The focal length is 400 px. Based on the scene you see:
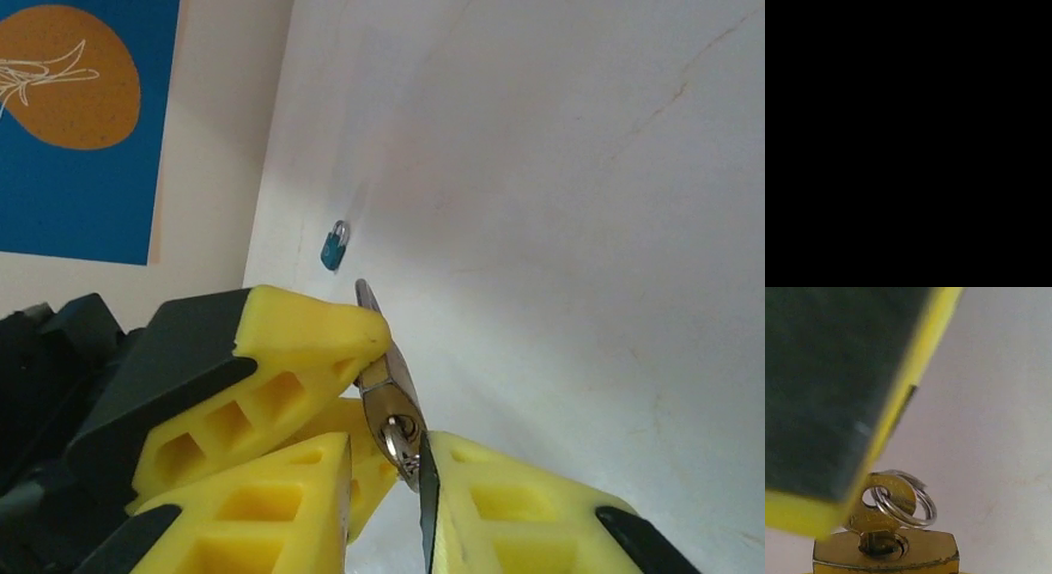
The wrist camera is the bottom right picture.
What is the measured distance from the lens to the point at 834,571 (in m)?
0.079

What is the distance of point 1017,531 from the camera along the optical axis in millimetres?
178

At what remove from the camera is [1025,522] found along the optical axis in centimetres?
17.7

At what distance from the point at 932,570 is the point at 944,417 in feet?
0.395

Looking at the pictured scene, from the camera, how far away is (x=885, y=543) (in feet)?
0.275

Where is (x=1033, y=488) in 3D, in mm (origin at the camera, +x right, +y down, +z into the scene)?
(53, 25, 175)

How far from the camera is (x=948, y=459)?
0.195 meters

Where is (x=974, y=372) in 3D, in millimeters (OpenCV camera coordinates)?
(30, -26, 187)

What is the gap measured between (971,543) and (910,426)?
0.209ft

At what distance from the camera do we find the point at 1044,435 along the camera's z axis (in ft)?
0.566

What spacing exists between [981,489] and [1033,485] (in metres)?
0.023

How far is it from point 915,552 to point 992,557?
4.43 inches

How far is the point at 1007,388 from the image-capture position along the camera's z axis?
0.589 feet

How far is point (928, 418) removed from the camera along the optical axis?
19.9cm

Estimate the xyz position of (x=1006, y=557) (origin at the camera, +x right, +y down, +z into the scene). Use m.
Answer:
(0.044, 0.057, 0.181)

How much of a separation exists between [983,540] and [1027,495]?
0.098 ft

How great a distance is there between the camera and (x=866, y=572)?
77 millimetres

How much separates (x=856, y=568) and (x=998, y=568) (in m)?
0.122
